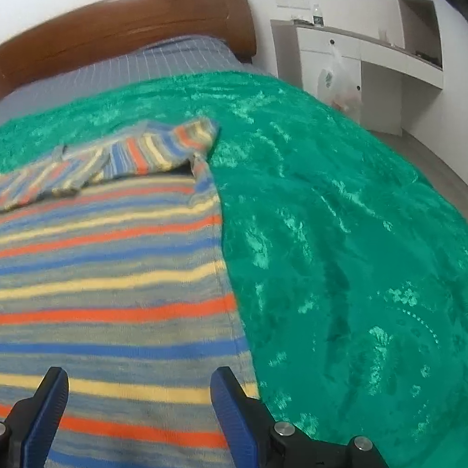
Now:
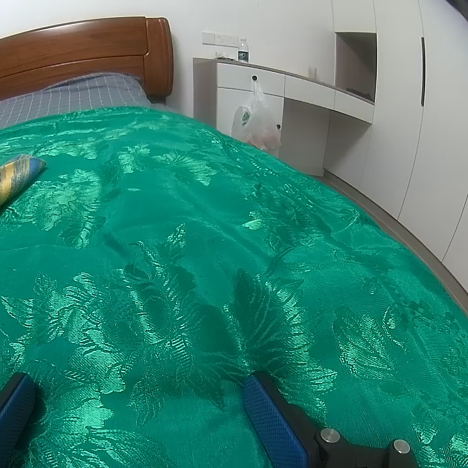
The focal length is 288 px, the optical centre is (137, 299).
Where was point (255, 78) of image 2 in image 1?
[332, 42]
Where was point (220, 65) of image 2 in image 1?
[299, 30]
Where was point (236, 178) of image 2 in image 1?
[351, 149]
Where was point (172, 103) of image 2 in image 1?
[258, 63]
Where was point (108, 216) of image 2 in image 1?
[293, 165]
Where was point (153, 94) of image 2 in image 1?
[239, 54]
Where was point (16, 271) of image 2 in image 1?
[261, 188]
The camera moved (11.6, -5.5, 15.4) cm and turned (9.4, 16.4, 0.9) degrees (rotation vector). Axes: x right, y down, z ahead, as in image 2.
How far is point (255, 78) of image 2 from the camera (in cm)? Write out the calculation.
Match in image 1: (332, 42)
Lens distortion: too large to triangulate
Depth by eye ≈ 113.0 cm
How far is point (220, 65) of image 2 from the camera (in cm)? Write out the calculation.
Match in image 1: (299, 30)
Lens distortion: too large to triangulate
Depth by eye ≈ 110.3 cm
